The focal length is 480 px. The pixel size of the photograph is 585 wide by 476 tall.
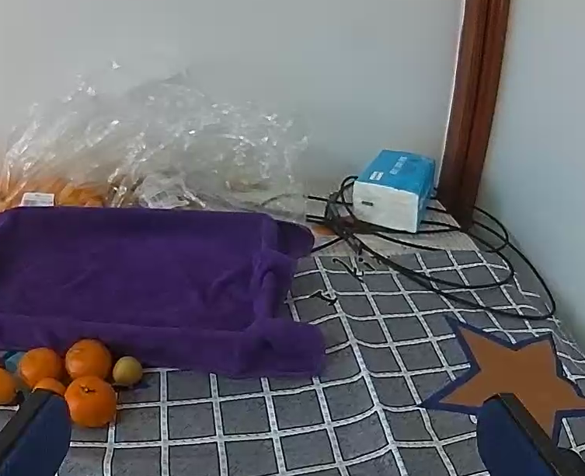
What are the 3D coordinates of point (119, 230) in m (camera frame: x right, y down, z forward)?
(-0.207, -0.010, 0.547)

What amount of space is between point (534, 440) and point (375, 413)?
287 mm

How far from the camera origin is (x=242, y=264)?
515mm

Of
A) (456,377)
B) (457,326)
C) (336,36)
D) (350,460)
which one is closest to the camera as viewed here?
(350,460)

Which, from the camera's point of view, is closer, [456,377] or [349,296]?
[456,377]

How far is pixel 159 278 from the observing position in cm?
48.8

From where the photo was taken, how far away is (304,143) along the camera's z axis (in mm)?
638

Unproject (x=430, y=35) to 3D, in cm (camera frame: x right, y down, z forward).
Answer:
(21.1, -31.0, 66.6)

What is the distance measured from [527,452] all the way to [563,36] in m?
0.590

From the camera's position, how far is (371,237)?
598 millimetres

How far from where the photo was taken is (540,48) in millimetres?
545

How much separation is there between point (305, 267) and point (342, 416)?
0.200m

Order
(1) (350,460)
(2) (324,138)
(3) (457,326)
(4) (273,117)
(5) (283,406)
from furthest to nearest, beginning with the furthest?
(2) (324,138) > (4) (273,117) > (3) (457,326) > (5) (283,406) > (1) (350,460)

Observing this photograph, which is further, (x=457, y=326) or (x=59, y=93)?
(x=59, y=93)

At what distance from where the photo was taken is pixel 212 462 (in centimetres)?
31.7

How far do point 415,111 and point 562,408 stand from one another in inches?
19.99

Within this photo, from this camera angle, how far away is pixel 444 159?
76.2 cm

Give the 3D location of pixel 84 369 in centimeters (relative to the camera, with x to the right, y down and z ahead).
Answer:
(-16.9, 10.6, 35.3)

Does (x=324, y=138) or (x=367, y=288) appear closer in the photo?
(x=367, y=288)

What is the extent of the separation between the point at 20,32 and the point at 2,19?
36 mm

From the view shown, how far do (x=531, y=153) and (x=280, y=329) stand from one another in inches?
17.44

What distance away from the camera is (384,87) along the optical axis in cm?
69.6

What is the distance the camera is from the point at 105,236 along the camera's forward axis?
0.545 metres
